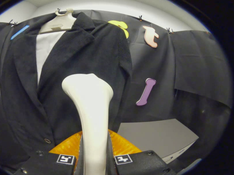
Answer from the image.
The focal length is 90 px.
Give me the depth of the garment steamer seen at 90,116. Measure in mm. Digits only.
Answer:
112
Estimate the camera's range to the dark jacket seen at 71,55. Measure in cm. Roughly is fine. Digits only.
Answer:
18
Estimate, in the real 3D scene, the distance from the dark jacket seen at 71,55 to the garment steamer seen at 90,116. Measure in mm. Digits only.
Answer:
156
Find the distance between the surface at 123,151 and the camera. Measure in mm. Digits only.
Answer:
76
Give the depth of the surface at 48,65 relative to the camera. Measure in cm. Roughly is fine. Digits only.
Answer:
15
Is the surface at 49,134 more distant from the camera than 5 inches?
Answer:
Yes
